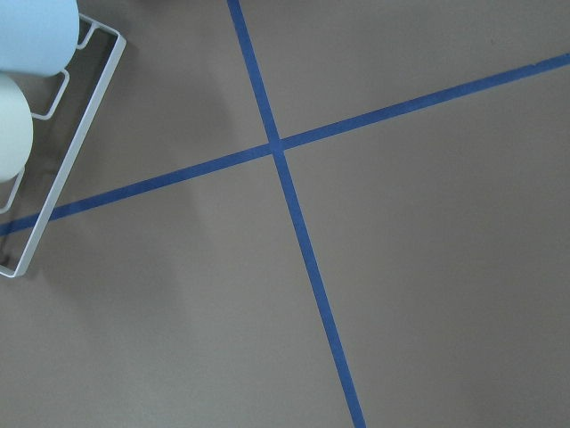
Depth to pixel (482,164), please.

Approximately 14.1 inches.

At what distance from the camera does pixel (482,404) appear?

Approximately 14.1 inches.

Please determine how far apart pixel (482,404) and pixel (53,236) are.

Approximately 15.8 inches.

